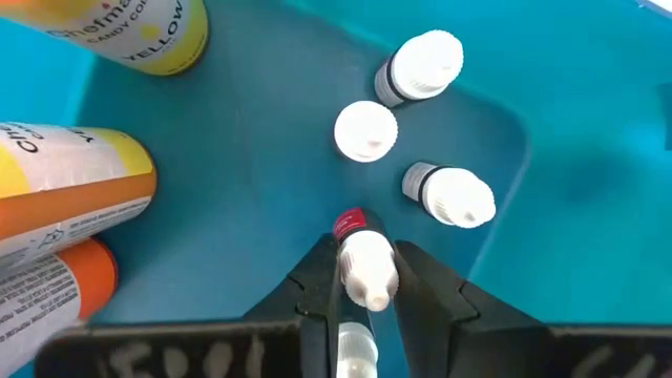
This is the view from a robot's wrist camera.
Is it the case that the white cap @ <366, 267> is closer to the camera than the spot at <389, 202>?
Yes.
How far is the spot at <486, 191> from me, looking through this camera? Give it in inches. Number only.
3.9
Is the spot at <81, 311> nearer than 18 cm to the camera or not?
Yes.
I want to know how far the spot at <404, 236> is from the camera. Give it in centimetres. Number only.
14.1
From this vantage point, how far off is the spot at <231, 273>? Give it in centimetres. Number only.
13.6
